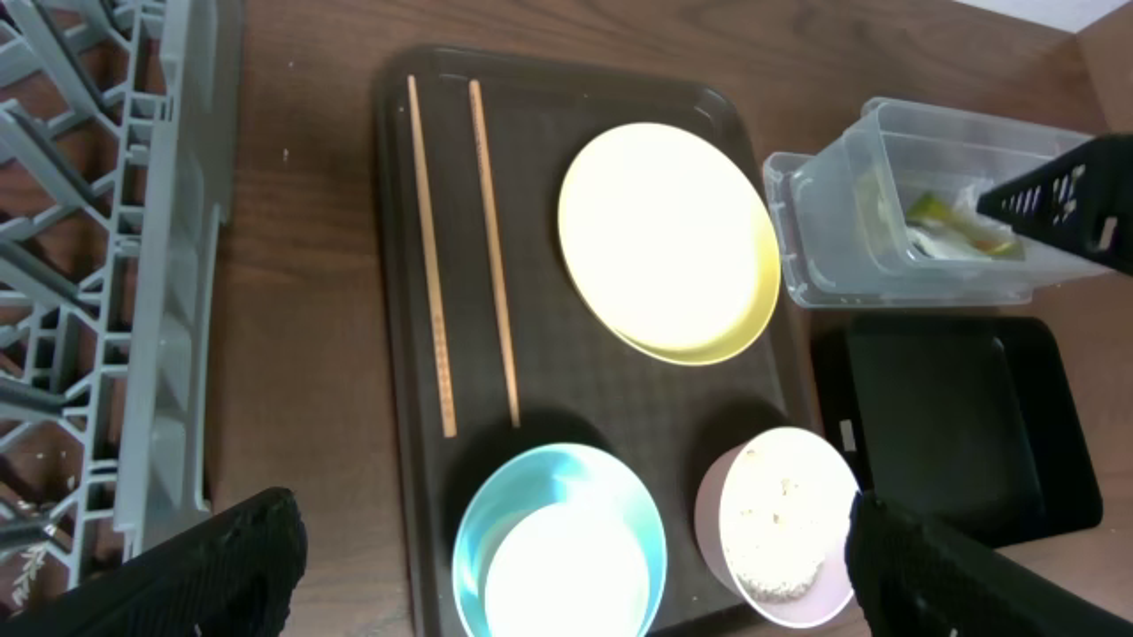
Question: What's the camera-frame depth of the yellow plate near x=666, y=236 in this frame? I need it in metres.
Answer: Around 0.436 metres.

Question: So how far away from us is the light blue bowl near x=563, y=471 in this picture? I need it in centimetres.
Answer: I'd say 31.8 centimetres.

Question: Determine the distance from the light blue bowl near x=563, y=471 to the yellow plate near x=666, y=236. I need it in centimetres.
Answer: 20.4 centimetres

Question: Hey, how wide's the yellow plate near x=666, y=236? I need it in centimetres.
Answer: Approximately 18.5 centimetres.

